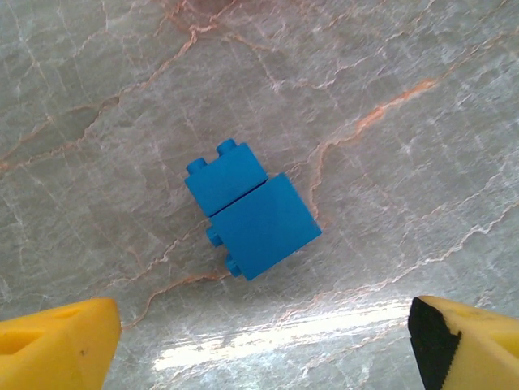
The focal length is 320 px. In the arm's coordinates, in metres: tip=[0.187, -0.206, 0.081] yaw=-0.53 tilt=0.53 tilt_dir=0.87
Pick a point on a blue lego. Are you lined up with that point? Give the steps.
Blue lego: at (263, 223)
Spot straight below the gripper: (251, 284)
Error right in the picture ≈ 0.005 m
Error up in the picture ≈ 0.026 m
Picture right, in the arm's axes = (cos(yaw), sin(yaw)) = (cos(-0.53), sin(-0.53)) = (0.863, -0.506)
Picture up, in the arm's axes = (-sin(yaw), cos(yaw)) = (0.506, 0.863)
Move = error right * picture right + error up * picture up = 0.005 * (0.863, -0.506) + 0.026 * (0.506, 0.863) = (0.017, 0.020) m
Goal = tip + move = (0.187, -0.206) + (0.017, 0.020) = (0.204, -0.186) m
Length of the move = sqrt(0.017^2 + 0.020^2) = 0.026 m
Lined up (within 0.02 m)? 0.026 >= 0.02, so no
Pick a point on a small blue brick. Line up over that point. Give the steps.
Small blue brick: at (219, 183)
Spot straight below the gripper: (251, 284)
Error right in the picture ≈ -0.013 m
Error up in the picture ≈ 0.044 m
Picture right, in the arm's axes = (cos(yaw), sin(yaw)) = (cos(-0.53), sin(-0.53)) = (0.863, -0.506)
Picture up, in the arm's axes = (-sin(yaw), cos(yaw)) = (0.506, 0.863)
Move = error right * picture right + error up * picture up = -0.013 * (0.863, -0.506) + 0.044 * (0.506, 0.863) = (0.011, 0.045) m
Goal = tip + move = (0.187, -0.206) + (0.011, 0.045) = (0.198, -0.161) m
Length of the move = sqrt(0.011^2 + 0.045^2) = 0.046 m
Lined up already (within 0.02 m)? 0.046 >= 0.02, so no
